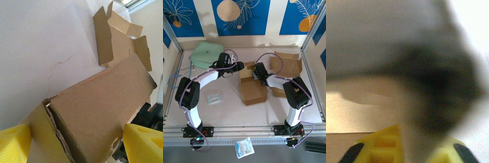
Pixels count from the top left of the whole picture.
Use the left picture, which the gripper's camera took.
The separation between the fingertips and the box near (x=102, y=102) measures one inch.
